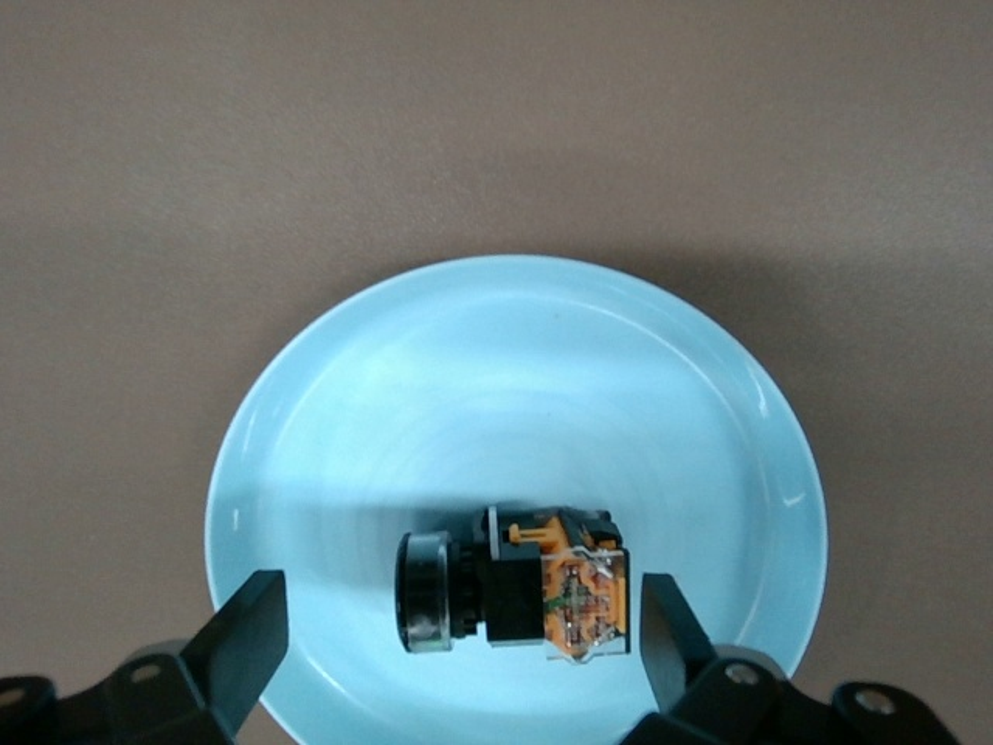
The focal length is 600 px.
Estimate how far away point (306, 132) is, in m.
0.18
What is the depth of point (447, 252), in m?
0.18
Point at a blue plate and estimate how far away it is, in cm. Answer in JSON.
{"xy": [470, 384], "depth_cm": 18.6}
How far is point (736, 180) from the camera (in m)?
0.18
